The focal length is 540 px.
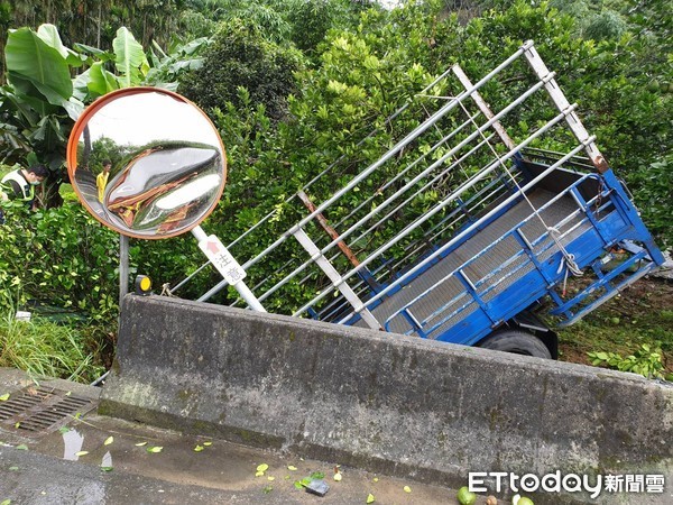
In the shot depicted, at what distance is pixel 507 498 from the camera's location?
111 inches

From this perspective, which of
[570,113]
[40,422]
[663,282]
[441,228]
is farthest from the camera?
[663,282]

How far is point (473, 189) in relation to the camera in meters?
5.96

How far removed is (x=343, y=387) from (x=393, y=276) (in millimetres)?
2579

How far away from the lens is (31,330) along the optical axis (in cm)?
426

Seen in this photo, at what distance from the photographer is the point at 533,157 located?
241 inches

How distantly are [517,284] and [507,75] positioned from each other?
9.86ft

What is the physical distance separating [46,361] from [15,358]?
21 centimetres

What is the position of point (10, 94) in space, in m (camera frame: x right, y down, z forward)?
(-4.24, -2.05, 6.99)

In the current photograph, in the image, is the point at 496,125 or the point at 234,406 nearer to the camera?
the point at 234,406

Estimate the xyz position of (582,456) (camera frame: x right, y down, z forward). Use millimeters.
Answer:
(1286, 1063, 2803)

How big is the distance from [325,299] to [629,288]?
5.16 m

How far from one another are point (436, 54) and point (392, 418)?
4592 millimetres

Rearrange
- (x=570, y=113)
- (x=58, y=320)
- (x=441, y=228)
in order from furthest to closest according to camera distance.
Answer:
(x=441, y=228), (x=58, y=320), (x=570, y=113)

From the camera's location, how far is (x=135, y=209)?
3160mm

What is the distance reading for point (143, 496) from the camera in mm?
2623

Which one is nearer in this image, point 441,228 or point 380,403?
point 380,403

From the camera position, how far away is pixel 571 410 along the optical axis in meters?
2.83

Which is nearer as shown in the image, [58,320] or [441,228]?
[58,320]

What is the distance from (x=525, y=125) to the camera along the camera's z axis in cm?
532

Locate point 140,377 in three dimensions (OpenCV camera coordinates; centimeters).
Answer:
(-122, 78, 334)

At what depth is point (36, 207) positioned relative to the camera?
614 centimetres

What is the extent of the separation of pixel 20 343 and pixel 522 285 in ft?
12.6
